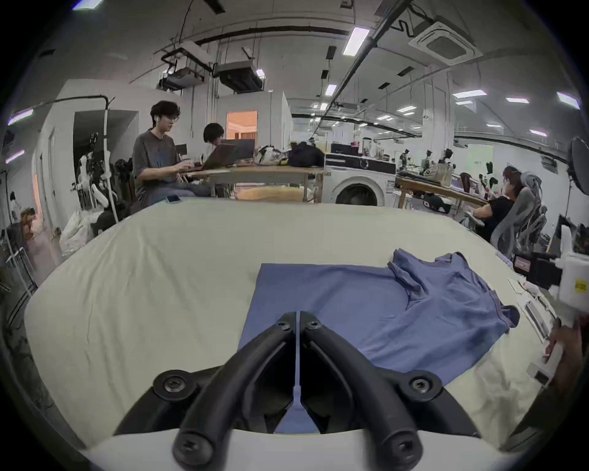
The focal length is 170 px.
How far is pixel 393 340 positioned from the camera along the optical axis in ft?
0.727

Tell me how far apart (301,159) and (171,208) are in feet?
2.785

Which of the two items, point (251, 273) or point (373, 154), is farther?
point (373, 154)

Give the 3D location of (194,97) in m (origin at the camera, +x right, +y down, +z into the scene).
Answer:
(-3.268, -4.492, 3.869)

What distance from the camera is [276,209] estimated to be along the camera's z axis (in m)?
0.826

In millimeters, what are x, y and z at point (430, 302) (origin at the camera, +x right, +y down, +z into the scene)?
(284, 138, 275)

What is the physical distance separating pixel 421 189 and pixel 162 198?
203.4cm

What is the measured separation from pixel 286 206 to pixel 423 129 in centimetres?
703.5

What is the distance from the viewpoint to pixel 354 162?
3.755 feet

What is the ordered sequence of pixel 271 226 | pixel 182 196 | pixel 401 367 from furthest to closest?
1. pixel 182 196
2. pixel 271 226
3. pixel 401 367

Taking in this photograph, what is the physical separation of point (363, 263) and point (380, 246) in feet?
0.471

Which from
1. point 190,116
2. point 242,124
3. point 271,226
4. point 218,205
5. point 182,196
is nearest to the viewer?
point 271,226

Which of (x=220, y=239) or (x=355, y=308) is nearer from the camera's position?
(x=355, y=308)

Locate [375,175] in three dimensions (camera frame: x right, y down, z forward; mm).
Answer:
(603, -456, 1173)

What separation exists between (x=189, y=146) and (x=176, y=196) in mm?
5320

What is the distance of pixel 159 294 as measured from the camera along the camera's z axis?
0.889 ft

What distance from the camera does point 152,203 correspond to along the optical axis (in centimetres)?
100.1

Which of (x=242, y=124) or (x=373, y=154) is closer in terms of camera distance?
(x=373, y=154)

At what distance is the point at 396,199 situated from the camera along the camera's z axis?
1274mm

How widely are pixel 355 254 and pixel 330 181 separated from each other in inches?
34.58

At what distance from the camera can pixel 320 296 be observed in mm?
311

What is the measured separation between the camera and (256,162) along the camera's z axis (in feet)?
3.838

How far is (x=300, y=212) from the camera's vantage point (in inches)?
31.14
